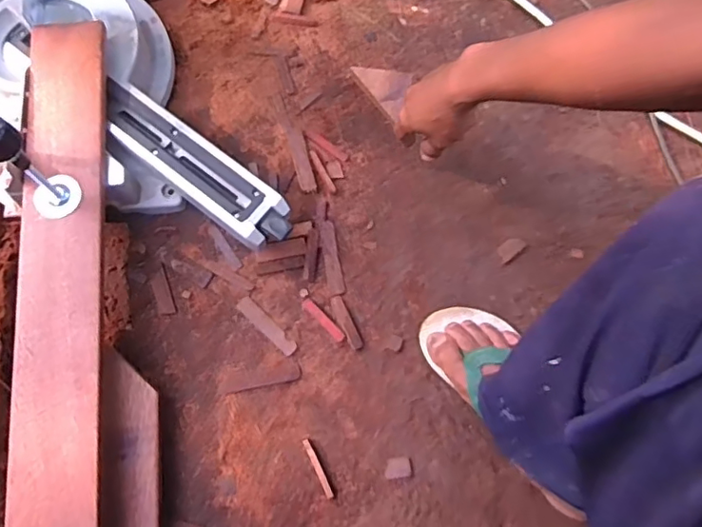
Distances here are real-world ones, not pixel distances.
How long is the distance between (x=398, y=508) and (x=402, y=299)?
0.752 feet

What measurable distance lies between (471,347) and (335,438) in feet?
0.61

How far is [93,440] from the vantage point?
0.55m

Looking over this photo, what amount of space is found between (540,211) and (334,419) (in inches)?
14.38

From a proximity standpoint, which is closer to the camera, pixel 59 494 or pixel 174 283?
pixel 59 494

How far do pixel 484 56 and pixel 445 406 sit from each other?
39.0cm

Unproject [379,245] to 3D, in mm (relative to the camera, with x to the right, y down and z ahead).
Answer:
(34, -24, 733)

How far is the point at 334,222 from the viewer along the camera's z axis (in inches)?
28.54

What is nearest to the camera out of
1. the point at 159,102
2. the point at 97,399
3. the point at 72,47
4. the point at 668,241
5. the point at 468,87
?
the point at 668,241

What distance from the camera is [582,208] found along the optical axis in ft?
2.50

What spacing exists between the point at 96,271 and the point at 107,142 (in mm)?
169

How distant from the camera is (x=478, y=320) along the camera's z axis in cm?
69.2

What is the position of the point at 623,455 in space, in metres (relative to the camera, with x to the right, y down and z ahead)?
(0.171, 0.120, 0.393)

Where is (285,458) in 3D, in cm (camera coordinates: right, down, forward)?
(-7.6, 21.8, 65.3)

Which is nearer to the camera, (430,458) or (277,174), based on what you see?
(430,458)

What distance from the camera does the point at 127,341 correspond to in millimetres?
658

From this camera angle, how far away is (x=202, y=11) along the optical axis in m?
0.79

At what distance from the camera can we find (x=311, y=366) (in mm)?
684

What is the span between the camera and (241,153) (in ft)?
2.44

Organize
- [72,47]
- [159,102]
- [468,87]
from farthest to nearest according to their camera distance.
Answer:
[159,102]
[72,47]
[468,87]

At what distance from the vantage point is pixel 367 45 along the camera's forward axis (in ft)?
2.62

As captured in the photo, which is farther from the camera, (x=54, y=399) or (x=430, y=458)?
(x=430, y=458)

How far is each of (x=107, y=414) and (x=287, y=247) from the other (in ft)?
0.92
